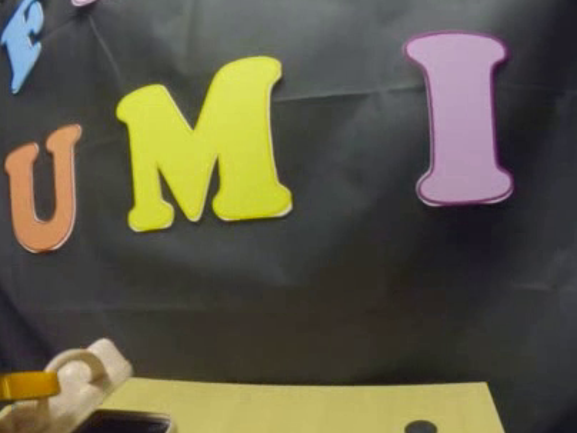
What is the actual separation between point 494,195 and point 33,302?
1.068 metres

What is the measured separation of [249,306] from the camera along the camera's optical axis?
0.870 metres

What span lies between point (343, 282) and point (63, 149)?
69.8cm

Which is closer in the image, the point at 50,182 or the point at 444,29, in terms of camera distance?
the point at 444,29

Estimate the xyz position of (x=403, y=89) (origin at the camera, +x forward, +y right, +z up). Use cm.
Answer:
(74.7, 17.9, 24.9)

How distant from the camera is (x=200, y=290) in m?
0.890

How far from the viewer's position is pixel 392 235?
30.90 inches

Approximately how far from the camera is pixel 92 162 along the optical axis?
0.951m

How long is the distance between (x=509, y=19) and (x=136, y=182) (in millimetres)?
755

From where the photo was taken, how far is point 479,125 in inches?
28.59

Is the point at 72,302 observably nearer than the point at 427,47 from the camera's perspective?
No

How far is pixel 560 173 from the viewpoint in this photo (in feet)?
2.352

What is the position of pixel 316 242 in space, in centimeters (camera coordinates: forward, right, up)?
(81.4, 4.9, -4.9)

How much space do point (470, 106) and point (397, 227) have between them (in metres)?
0.267

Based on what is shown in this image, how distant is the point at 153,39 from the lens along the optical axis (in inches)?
34.08

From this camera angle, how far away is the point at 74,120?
37.67 inches

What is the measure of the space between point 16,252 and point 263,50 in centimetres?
78.9

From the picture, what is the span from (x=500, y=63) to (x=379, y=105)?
222mm

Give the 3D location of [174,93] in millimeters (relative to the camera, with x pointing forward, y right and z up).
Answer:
(868, -219, 279)

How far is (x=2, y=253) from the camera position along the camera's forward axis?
1066 mm
